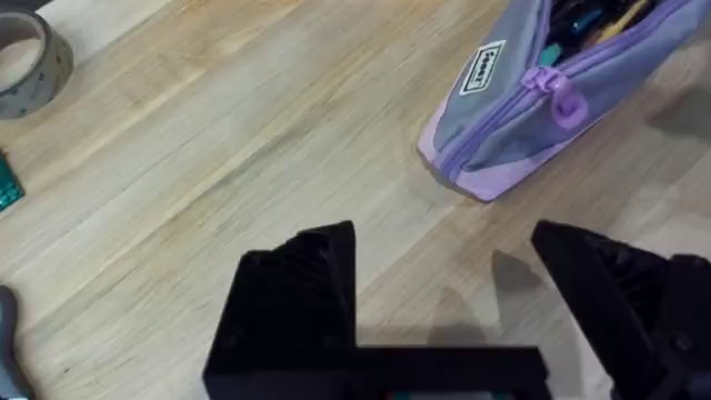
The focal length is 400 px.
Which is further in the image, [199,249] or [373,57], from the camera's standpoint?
[373,57]

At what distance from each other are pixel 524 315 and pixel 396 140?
0.153m

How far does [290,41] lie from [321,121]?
0.086 m

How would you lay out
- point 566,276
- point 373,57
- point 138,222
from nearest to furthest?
point 566,276
point 138,222
point 373,57

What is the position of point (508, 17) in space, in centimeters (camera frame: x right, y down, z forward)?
(10.2, -12.2, 26.5)

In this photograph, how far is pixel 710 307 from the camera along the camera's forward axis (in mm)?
139

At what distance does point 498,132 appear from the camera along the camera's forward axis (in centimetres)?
23.7

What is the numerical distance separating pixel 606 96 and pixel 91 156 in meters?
0.371

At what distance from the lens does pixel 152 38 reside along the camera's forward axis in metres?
0.365

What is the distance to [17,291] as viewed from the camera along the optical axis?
11.61 inches

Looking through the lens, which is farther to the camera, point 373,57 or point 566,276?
point 373,57

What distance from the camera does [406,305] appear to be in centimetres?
27.1

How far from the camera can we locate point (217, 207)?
0.305 meters

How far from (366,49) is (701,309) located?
0.285m

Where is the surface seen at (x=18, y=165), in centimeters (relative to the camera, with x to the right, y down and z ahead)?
(-27.4, -3.2, 33.1)

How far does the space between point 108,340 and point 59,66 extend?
237mm

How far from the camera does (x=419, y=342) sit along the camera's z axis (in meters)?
0.263

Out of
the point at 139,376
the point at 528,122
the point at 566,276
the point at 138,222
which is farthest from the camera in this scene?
the point at 138,222

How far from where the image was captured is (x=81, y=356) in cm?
27.6

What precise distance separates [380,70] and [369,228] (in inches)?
5.35

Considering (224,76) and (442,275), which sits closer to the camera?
(442,275)

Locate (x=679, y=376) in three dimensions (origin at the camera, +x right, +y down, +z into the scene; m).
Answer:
(0.099, 0.052, 0.123)

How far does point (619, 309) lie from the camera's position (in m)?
0.151
